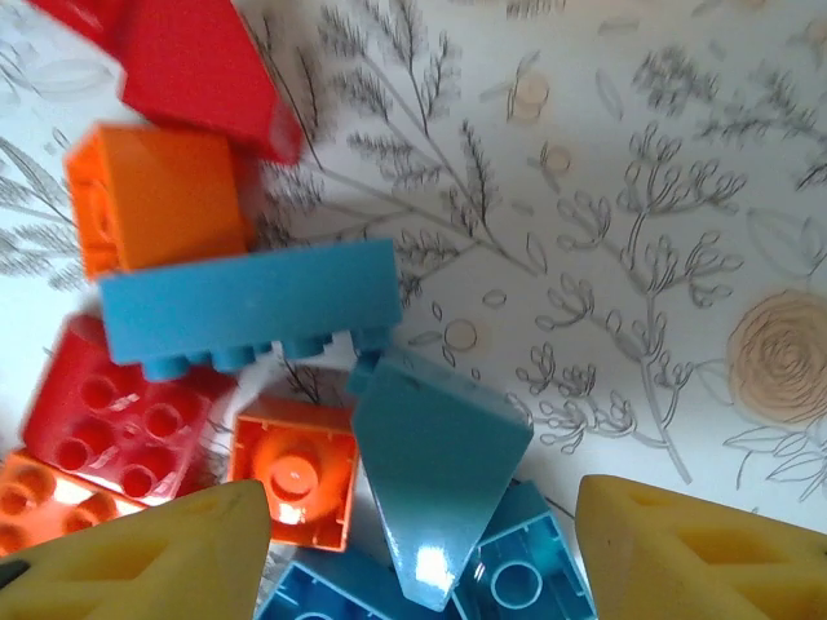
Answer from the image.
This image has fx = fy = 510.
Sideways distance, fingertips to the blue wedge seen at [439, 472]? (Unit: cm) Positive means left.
-0.4
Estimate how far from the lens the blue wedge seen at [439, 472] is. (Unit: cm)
11.2
